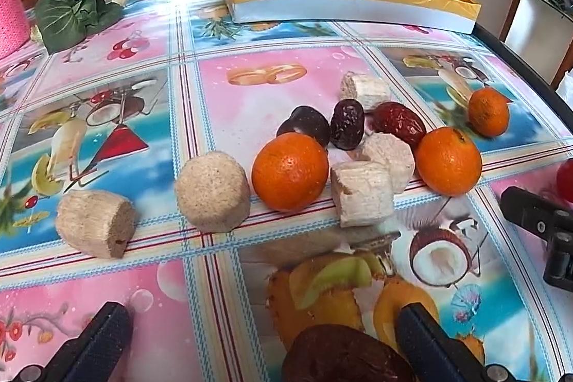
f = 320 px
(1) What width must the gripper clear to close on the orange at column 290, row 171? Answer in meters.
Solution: ~0.031m
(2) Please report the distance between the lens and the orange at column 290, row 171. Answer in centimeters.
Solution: ~11.8cm
